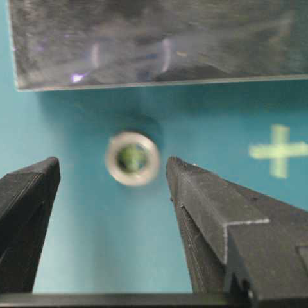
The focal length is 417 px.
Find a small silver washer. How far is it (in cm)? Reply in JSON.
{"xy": [132, 158], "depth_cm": 20.5}
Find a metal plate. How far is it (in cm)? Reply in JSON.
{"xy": [167, 45], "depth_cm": 16.8}
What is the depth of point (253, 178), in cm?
20.6
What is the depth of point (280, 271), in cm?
7.3
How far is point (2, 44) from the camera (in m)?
0.195
